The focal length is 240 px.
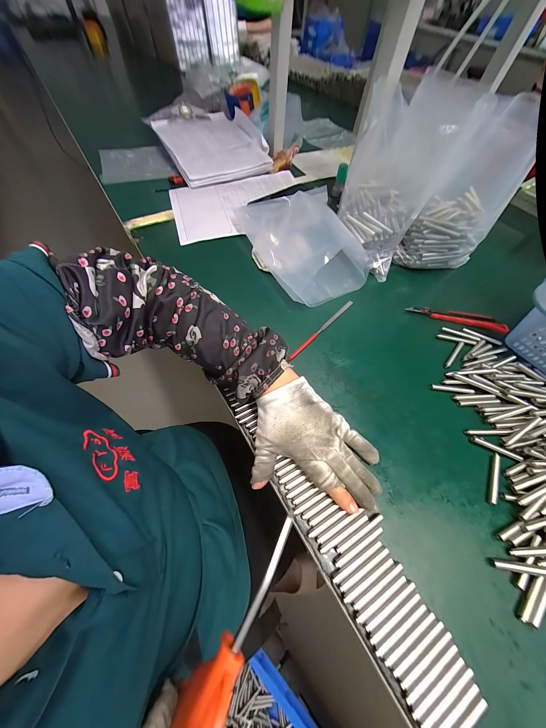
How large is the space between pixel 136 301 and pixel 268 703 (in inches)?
38.52

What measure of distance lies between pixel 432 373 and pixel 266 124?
779 millimetres

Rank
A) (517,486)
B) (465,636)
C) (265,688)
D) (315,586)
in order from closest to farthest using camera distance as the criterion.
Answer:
1. (465,636)
2. (517,486)
3. (265,688)
4. (315,586)

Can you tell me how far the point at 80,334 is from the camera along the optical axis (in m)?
0.191

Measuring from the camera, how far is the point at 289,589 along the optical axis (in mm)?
709

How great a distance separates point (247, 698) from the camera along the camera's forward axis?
586mm

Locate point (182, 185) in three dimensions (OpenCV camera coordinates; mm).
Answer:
(-215, -426, 569)

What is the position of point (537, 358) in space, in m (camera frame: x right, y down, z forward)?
(0.387, -0.008, 0.349)

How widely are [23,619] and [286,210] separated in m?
0.577

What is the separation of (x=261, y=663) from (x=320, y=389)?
0.809 metres

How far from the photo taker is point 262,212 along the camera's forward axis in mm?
487

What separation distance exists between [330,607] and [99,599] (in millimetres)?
929

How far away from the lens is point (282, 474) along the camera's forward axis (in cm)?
26.0

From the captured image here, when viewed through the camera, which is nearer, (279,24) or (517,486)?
(517,486)

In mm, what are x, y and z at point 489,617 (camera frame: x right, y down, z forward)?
(198, 232, 218)

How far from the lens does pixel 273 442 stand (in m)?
0.249

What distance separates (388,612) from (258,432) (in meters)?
0.193

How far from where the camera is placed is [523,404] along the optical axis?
1.032ft

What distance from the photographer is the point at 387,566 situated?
0.746 ft

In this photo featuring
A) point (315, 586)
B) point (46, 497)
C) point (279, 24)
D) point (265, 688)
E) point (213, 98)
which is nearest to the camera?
point (46, 497)

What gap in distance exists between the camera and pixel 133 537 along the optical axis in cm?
18.8

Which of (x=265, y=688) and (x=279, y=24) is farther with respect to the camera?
(x=265, y=688)

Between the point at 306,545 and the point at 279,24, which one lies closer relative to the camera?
the point at 306,545
